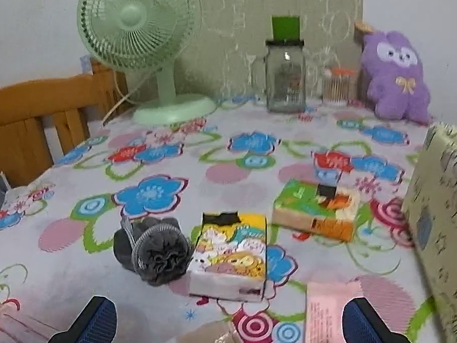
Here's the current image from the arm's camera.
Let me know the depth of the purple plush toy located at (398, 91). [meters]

The purple plush toy located at (398, 91) sits 0.499m from the camera.

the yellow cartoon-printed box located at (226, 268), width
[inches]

Edge to edge, the yellow cartoon-printed box located at (226, 268) spans 2.0in.

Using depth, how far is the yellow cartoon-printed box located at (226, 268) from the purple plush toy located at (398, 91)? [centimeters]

In the real scene, the yellow cartoon-printed box located at (226, 268) and the purple plush toy located at (398, 91) are separated by 51.7cm, point to point.

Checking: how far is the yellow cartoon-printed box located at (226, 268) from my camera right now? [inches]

From where the picture was taken, the yellow cartoon-printed box located at (226, 268) is about 7.9in away.

